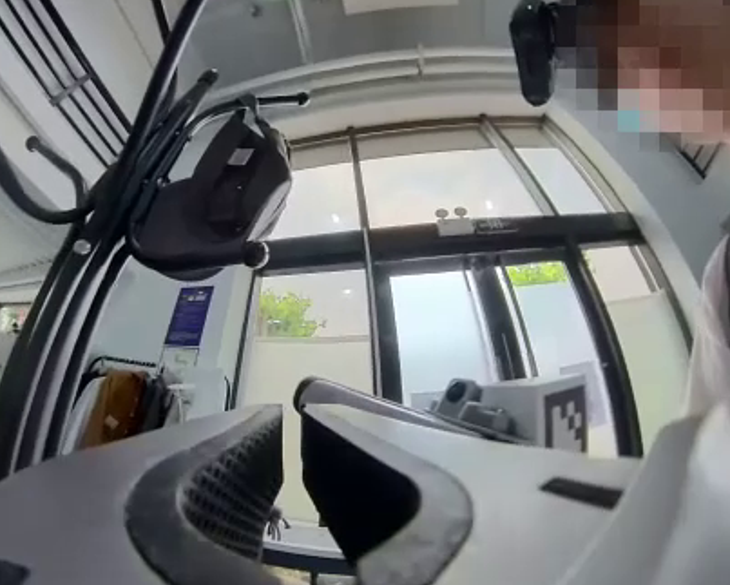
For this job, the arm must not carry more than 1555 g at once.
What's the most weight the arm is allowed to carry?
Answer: 1555 g
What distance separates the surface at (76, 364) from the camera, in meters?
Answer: 0.11
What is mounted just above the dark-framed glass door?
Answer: a light fixture with two lamps
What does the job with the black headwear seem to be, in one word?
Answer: Hanging
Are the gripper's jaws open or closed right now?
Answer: The gripper's jaws are open.
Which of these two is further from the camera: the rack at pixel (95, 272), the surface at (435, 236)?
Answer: surface at (435, 236)
